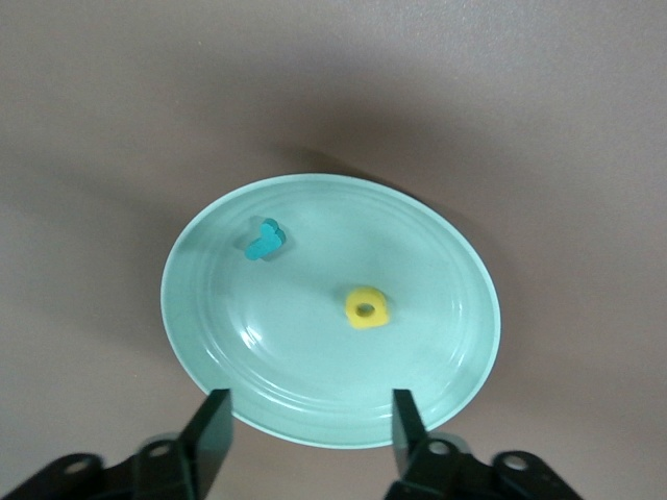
Can you tell how far the green plate at <438, 260> is from the camera, in cm? Number only.
22.3

Exceeds 35 cm in width: the green plate at <438, 260>?
no

